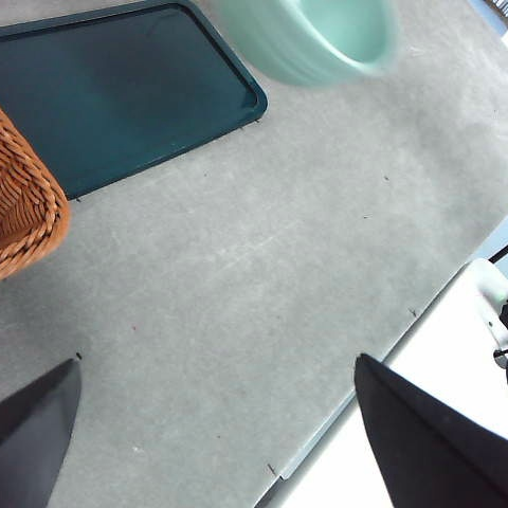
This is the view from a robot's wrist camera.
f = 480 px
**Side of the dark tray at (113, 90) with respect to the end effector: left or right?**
Left.

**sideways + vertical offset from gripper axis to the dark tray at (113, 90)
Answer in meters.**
Shift 0.096 m left and 0.058 m up.

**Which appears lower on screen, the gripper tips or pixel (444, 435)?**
In the image, pixel (444, 435) appears lower than the gripper tips.

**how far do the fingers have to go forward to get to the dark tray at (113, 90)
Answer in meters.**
0.350 m from the fingertips.

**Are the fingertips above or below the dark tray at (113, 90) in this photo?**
In the photo, the fingertips are below the dark tray at (113, 90).

